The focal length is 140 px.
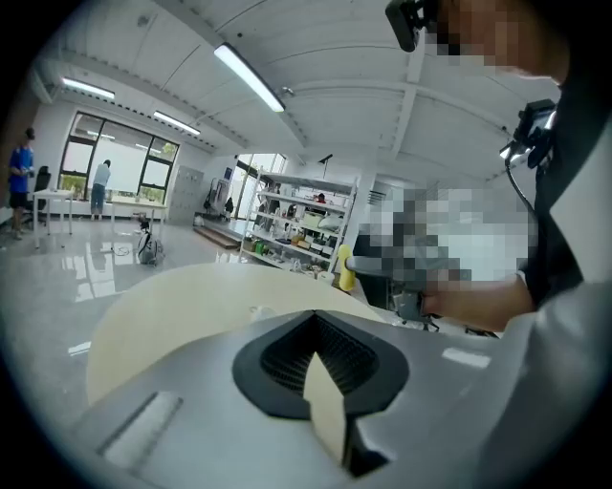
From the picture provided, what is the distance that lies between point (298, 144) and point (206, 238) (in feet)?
11.298

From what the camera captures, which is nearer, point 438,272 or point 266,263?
point 438,272

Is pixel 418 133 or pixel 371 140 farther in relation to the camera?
pixel 371 140

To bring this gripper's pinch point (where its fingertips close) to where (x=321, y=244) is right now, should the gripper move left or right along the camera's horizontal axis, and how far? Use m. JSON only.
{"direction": "right", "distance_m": 0.179}

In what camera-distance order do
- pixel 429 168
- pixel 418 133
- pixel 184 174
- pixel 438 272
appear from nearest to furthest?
1. pixel 438 272
2. pixel 418 133
3. pixel 429 168
4. pixel 184 174

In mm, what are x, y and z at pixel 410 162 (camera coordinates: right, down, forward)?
(2029, -1580, 2416)

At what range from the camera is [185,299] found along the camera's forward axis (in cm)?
36.2

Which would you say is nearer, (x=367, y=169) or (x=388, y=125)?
(x=388, y=125)

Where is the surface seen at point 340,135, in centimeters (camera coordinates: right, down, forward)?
(58.6, -206.9, 246.4)

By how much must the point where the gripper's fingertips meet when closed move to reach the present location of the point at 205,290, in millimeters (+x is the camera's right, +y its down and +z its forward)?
(-394, 132, 337)

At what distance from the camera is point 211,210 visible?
492.1 cm

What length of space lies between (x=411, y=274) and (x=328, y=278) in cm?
201.3

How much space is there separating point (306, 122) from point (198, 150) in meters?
4.163

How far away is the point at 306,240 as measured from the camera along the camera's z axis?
263.8 centimetres

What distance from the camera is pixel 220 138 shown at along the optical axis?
3.437 meters

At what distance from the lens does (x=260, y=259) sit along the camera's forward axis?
310.3 centimetres

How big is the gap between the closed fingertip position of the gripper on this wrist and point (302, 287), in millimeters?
660

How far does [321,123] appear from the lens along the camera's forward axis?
2.248 meters

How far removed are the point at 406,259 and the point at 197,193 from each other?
573.6 cm

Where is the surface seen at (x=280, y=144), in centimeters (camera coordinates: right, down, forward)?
(-77.1, -243.4, 327.0)

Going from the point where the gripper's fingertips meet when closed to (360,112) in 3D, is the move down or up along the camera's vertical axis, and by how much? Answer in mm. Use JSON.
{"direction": "up", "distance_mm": 1988}

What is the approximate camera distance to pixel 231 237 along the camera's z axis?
3.737 meters

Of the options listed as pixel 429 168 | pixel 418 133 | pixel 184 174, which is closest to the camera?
pixel 418 133

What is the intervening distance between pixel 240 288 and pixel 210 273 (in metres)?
0.168

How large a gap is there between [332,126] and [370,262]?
2.955 meters

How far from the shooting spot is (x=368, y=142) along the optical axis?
7.976ft

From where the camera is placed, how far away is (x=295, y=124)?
2.389 metres
